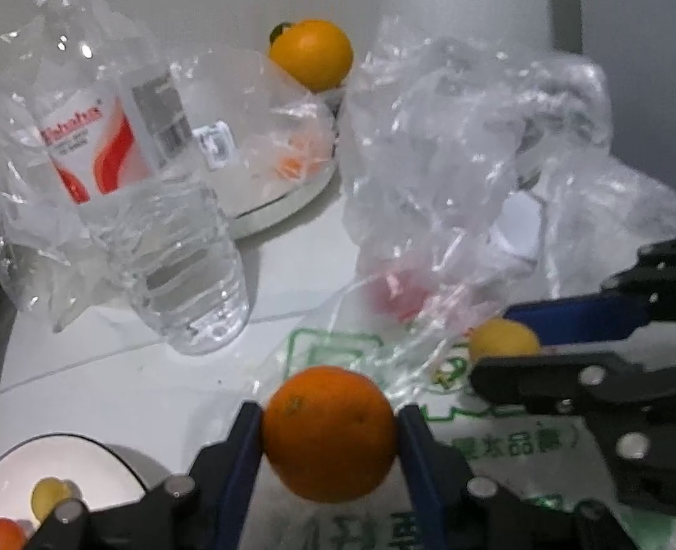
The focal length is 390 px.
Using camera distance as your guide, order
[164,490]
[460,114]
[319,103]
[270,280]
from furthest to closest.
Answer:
[319,103]
[270,280]
[460,114]
[164,490]

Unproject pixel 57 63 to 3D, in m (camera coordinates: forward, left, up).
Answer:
(0.110, 0.114, 0.093)

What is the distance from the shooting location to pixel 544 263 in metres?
0.15

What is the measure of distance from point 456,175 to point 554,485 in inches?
5.48

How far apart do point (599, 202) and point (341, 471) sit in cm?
16.7

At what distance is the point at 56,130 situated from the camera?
0.400 feet

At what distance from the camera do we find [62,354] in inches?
9.27

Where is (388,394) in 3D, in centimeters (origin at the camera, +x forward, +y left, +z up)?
(16.6, -2.3, -5.3)

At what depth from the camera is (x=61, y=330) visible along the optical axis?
0.845 ft

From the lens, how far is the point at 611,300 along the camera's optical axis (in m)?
0.11

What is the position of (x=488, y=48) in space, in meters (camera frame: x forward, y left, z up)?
(0.147, -0.070, 0.107)

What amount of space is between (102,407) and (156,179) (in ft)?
0.47

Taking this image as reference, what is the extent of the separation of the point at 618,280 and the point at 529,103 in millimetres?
84

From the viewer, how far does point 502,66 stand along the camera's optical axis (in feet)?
0.47

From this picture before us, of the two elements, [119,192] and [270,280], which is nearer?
[119,192]

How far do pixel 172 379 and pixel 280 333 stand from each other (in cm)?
6.9

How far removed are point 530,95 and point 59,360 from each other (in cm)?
33.9

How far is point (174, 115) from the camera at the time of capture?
0.15 metres

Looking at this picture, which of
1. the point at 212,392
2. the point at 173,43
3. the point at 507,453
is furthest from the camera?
the point at 173,43

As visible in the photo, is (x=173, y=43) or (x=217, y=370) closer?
(x=217, y=370)

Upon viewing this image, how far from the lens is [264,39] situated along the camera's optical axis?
1.405ft

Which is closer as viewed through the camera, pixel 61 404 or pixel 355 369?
pixel 355 369

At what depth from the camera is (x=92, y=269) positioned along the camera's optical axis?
250mm
